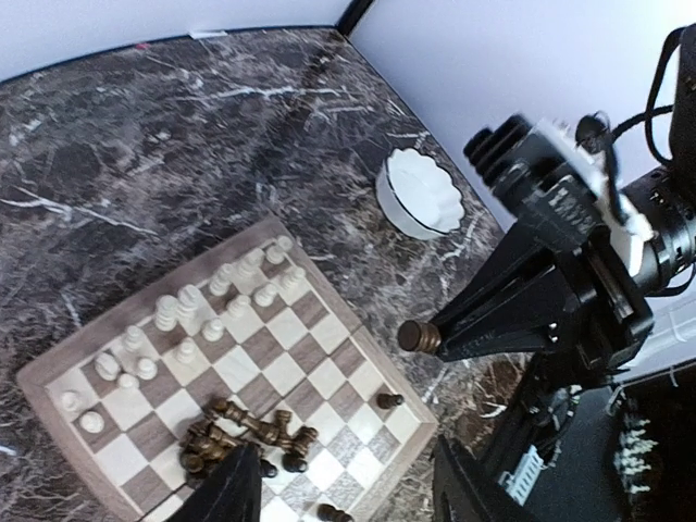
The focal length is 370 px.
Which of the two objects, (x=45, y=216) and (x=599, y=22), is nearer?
(x=45, y=216)

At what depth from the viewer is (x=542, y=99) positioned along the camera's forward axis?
550 mm

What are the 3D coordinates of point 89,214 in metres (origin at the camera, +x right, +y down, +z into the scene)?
(-0.238, -0.045, 0.301)

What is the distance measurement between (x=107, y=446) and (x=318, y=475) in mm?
176

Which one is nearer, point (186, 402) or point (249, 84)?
point (186, 402)

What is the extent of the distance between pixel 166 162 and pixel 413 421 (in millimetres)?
378

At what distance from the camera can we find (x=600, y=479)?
0.516m

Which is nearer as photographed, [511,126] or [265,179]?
[511,126]

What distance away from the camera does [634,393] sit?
0.655 metres

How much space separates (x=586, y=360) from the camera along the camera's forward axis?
15.7cm

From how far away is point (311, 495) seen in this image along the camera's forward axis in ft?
0.907

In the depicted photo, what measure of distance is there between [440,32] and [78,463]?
81.8cm

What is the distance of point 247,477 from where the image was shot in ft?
0.244

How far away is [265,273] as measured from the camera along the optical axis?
1.132ft

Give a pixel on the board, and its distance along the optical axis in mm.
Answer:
(364,326), 375 mm

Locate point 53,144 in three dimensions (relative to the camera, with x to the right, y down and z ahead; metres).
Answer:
(-0.301, -0.125, 0.302)

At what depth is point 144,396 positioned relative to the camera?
0.248 m

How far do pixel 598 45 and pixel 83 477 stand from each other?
2.736 feet
